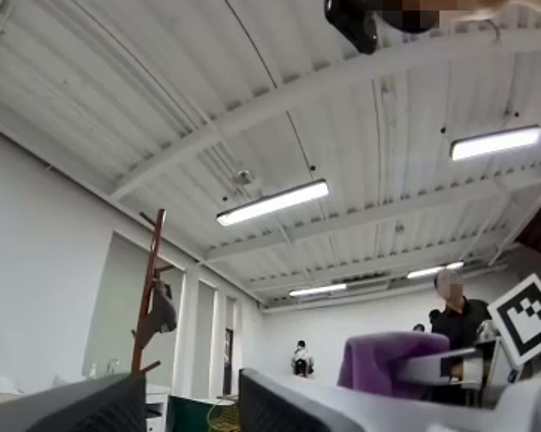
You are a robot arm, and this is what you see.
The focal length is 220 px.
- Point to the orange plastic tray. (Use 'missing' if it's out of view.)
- missing
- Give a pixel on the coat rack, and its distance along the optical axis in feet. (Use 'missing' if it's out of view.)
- (153, 257), 2.5 ft
